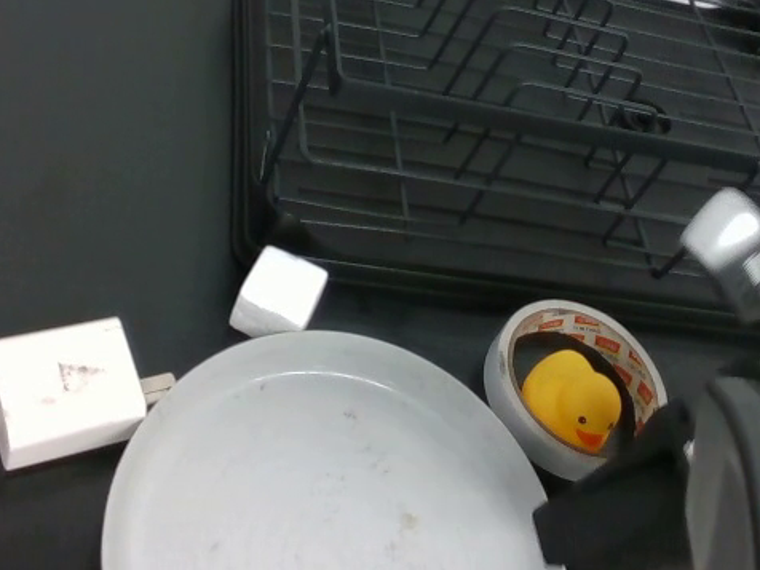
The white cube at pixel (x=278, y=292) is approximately four centimetres in width.
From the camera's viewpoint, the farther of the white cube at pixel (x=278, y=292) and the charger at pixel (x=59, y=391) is the white cube.
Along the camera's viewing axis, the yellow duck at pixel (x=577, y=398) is forty-seven centimetres out.
